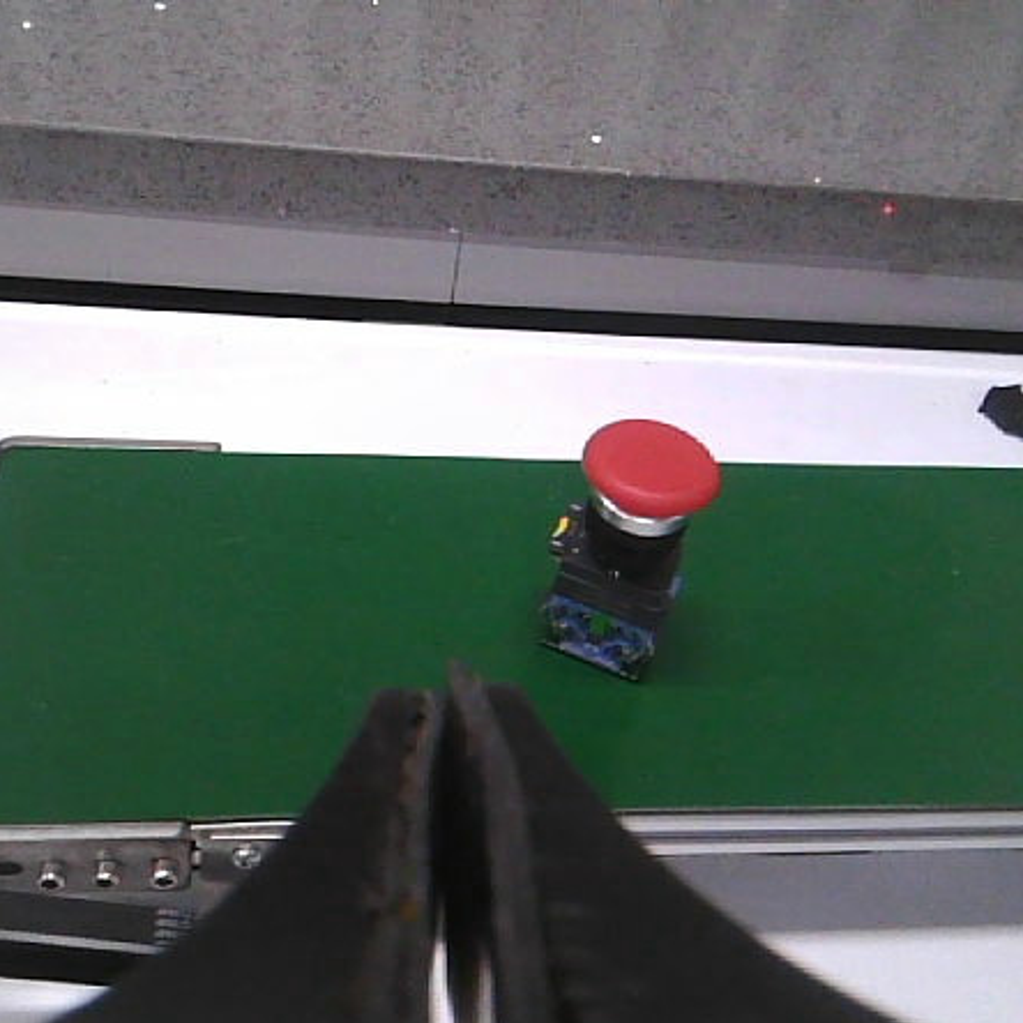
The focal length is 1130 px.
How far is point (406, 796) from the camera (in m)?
0.092
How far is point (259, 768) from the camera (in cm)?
31.4
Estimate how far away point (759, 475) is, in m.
0.429
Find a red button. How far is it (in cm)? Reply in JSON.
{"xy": [648, 466], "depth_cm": 31.8}
